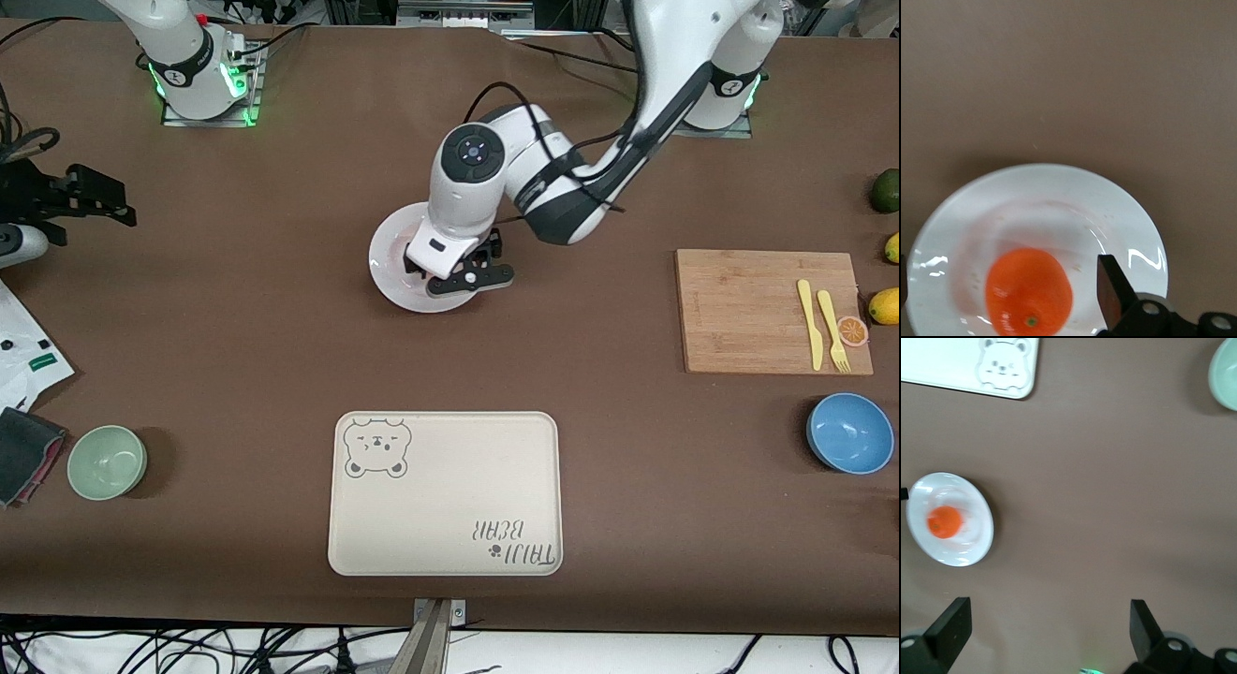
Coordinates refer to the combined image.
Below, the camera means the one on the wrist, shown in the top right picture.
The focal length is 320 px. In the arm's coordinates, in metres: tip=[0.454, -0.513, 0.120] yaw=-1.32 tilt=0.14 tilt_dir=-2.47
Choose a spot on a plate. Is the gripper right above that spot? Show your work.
Plate: at (1037, 190)
Where the gripper would land: (1002, 186)
Gap right in the image ≈ 0.029 m
Gap up in the image ≈ -0.006 m
Image right, in the arm's axes = (cos(yaw), sin(yaw)) = (cos(-1.32), sin(-1.32)) = (0.248, -0.969)
Image up, in the arm's axes = (-sin(yaw), cos(yaw)) = (0.969, 0.248)
Move = gap right × image right + gap up × image up = 0.029 × (0.248, -0.969) + (-0.006) × (0.969, 0.248) = (0.001, -0.030) m
New position = tip + move = (0.454, -0.513) + (0.001, -0.030) = (0.455, -0.543) m
Length of the move = √(0.001² + (-0.030)²) = 0.030 m
Lined up (within 0.02 m)? 0.030 ≥ 0.02, so no
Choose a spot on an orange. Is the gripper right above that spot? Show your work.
Orange: at (1028, 299)
Where the gripper would land: (1002, 186)
Gap right in the image ≈ 0.018 m
Gap up in the image ≈ -0.076 m
Image right, in the arm's axes = (cos(yaw), sin(yaw)) = (cos(-1.32), sin(-1.32)) = (0.248, -0.969)
Image up, in the arm's axes = (-sin(yaw), cos(yaw)) = (0.969, 0.248)
Move = gap right × image right + gap up × image up = 0.018 × (0.248, -0.969) + (-0.076) × (0.969, 0.248) = (-0.069, -0.036) m
New position = tip + move = (0.454, -0.513) + (-0.069, -0.036) = (0.385, -0.549) m
Length of the move = √((-0.069)² + (-0.036)²) = 0.078 m
Lined up (within 0.02 m)? 0.078 ≥ 0.02, so no
